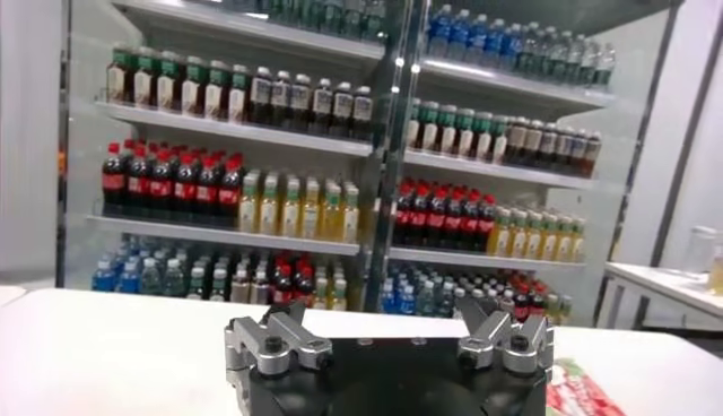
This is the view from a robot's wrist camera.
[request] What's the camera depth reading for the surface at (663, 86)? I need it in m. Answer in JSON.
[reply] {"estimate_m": 2.31}
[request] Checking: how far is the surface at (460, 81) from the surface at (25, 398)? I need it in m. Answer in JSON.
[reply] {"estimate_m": 1.55}
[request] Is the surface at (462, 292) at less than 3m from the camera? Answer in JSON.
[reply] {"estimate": true}
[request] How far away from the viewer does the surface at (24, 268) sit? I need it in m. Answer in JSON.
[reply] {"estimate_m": 1.71}
